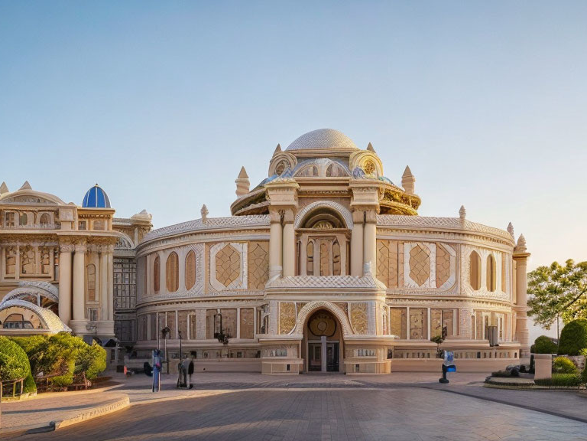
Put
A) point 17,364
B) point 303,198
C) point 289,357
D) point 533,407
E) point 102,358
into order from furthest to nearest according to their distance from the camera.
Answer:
point 303,198, point 289,357, point 102,358, point 17,364, point 533,407

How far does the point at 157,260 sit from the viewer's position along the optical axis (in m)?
65.6

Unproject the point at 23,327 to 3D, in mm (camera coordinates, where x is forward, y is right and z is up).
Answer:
(46016, -15695, -6204)

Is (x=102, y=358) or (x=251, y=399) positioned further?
(x=102, y=358)

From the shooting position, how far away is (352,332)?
1935 inches

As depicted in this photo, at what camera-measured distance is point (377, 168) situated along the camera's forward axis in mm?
65166

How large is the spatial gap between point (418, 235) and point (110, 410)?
3720cm

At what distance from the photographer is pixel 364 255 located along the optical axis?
5656 cm

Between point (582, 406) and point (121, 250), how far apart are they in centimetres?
4968

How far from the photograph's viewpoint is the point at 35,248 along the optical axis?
60.6 m

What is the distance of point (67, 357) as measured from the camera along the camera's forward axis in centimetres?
3596

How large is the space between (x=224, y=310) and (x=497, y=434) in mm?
42001

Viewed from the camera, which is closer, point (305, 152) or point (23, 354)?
point (23, 354)

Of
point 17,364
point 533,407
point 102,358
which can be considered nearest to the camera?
point 533,407

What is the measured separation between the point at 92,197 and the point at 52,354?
96.1 feet

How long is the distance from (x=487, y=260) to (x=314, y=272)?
14696mm

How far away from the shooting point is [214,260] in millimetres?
61191

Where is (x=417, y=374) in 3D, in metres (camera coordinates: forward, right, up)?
(51.09, 8.22, -10.20)

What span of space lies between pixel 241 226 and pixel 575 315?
1501 inches

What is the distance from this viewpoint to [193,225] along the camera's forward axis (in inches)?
2451

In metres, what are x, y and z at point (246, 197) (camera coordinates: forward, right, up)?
(66.90, -4.02, 1.93)

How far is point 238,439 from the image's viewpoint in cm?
1925

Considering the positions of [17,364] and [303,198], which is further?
[303,198]
